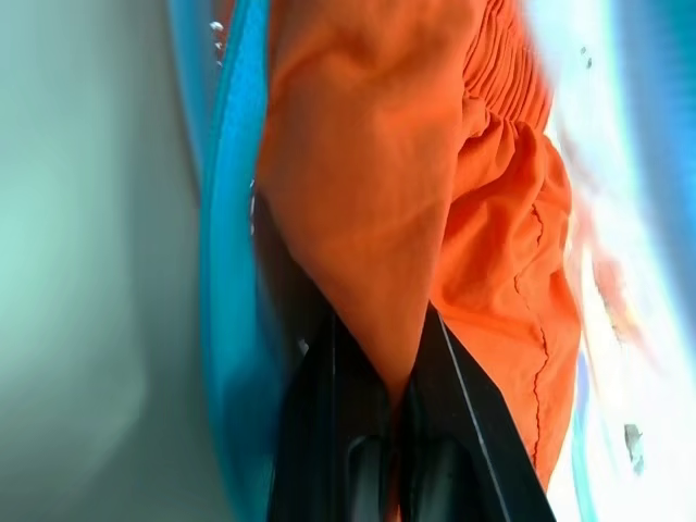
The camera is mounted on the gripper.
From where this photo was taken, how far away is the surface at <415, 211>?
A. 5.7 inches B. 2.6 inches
B
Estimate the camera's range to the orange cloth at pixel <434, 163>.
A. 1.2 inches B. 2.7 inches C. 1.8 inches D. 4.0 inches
B
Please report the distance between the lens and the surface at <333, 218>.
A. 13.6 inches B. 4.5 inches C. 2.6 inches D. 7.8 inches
C
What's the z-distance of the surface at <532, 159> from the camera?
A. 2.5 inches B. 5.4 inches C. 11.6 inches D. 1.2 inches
B
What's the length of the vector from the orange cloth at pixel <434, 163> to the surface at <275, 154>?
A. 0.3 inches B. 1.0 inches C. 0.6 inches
B
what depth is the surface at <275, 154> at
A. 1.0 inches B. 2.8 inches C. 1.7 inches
B
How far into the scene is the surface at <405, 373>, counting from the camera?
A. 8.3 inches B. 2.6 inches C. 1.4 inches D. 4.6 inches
B
